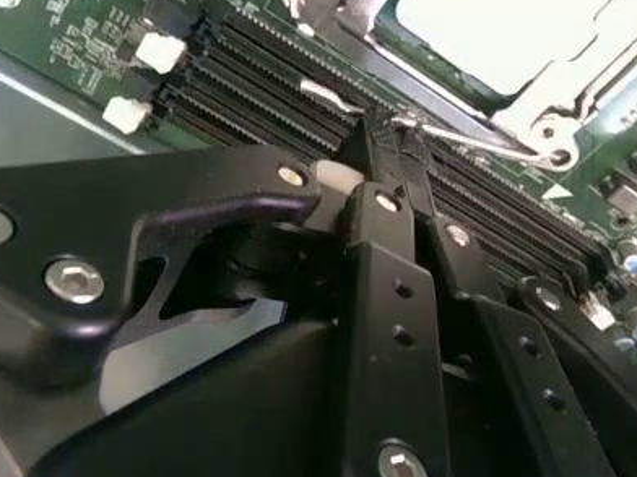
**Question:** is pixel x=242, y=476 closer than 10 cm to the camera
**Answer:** yes

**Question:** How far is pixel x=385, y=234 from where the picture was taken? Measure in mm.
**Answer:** 110 mm from the camera.

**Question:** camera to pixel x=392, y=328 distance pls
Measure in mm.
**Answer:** The camera is 84 mm from pixel x=392, y=328.

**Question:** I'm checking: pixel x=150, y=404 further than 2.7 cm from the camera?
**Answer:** yes

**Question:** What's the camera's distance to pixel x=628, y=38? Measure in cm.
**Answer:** About 14.9 cm.

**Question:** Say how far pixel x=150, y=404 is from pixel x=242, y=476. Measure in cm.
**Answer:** I'd say 1.2 cm.

